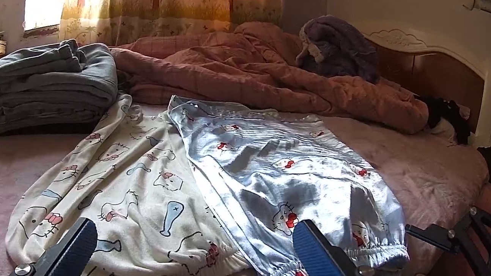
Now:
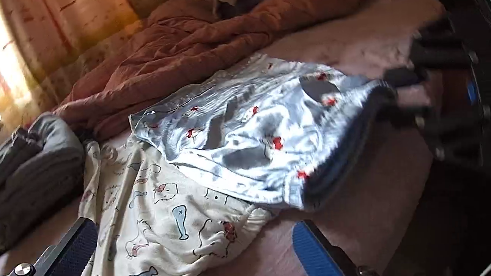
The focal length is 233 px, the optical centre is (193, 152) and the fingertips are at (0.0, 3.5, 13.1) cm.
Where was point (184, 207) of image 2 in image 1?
[182, 206]
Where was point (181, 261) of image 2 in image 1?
[150, 254]
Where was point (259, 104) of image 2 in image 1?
[296, 161]
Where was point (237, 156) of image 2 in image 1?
[253, 197]
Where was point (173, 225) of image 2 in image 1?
[161, 216]
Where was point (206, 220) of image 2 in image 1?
[197, 231]
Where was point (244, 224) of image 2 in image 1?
[228, 256]
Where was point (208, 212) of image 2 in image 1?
[201, 225]
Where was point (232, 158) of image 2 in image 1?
[248, 195]
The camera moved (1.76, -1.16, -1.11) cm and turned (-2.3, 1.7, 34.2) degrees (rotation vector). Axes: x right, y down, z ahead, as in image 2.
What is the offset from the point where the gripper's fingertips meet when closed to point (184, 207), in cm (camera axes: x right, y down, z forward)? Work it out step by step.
Match in image 1: (182, 206)
Lens distortion: small
Corrected for the turn = (182, 206) rotated by (2.3, -1.7, -34.2) degrees = (205, 196)
Disparity in x = 205 - 184 = 21 px
Pixels from centre = 205 - 193 = 12 px
Depth = (focal length * move right - pixels from centre * move ahead) / disparity = (233 * 1.76 - 12 * (-1.11)) / 21 = (410.08 - (-13.32)) / 21 = 423.4 / 21 = 20.2 cm
Right of the camera ≈ -0.7 cm
Down from the camera ≈ 4.9 cm
Offset = (right, down, depth) - fingertips = (-0.7, 4.9, 20.2) - (0.0, 3.5, 13.1) = (-0.7, 1.4, 7.1) cm
Would closing now pinch that exact spot? no
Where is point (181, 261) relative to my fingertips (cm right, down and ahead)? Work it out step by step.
Match in image 1: (150, 254)
Lens distortion: too large to triangulate
Depth ≈ 15.6 cm
Right of the camera ≈ -0.8 cm
Down from the camera ≈ 7.9 cm
Offset = (right, down, depth) - fingertips = (-0.8, 7.9, 15.6) - (0.0, 3.5, 13.1) = (-0.8, 4.4, 2.5) cm
Would closing now pinch that exact spot? no
